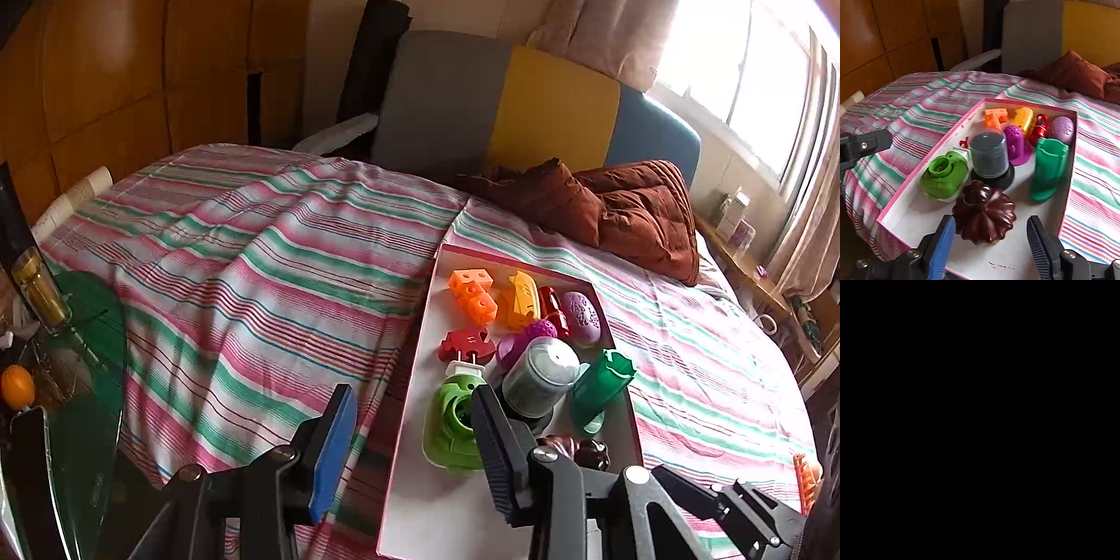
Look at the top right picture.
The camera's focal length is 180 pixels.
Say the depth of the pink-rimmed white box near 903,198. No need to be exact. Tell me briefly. 21cm.
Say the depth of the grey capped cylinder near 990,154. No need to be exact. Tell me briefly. 19cm.
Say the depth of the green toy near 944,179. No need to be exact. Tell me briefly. 20cm.
